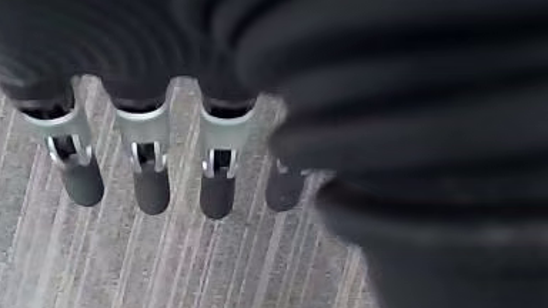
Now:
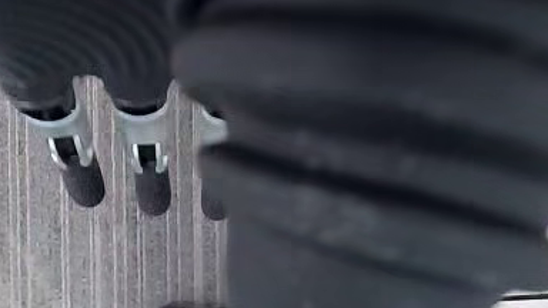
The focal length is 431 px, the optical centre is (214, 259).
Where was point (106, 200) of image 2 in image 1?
[189, 200]
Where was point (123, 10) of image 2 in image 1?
on the gripper
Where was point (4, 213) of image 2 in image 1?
hidden
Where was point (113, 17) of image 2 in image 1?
on the gripper
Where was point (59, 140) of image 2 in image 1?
on the gripper
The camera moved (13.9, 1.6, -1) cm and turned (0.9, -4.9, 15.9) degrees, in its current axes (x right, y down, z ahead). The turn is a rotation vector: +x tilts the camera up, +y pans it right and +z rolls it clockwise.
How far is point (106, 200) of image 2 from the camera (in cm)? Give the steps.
Match in image 1: (189, 200)
Lens distortion: small
Without the rotation = (189, 200) rotated by (-0.9, 4.9, -15.9) degrees = (211, 211)
Disparity in x = 211 − 106 = 105 px
Pixels from centre = 211 − 214 = -3 px
Depth = (focal length × move right − pixels from centre × move ahead) ÷ disparity = (431 × 13.9 − (-3) × (-1)) ÷ 105 = (5990.9 − 3) ÷ 105 = 5987.9 ÷ 105 = 57.0 cm
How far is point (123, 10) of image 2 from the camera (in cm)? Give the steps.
Match in image 1: it moves with the camera, so can't triangulate
Depth by eye ≈ 7.2 cm
